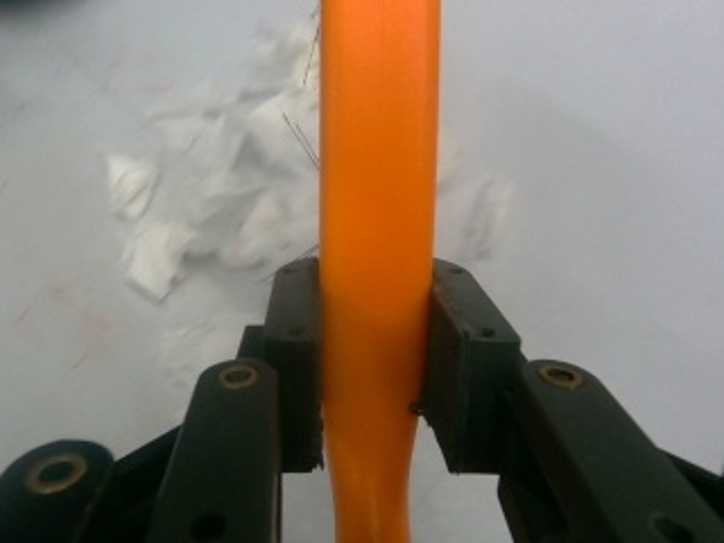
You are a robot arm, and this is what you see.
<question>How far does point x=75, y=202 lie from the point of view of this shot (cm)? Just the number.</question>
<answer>24.9</answer>
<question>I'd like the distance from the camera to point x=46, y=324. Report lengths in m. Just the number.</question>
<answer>0.225</answer>
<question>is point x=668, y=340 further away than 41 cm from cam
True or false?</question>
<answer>False.</answer>
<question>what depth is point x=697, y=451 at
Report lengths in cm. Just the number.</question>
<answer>19.2</answer>
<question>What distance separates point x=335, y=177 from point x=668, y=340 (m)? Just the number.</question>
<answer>0.180</answer>
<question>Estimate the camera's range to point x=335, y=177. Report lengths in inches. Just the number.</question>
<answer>3.5</answer>
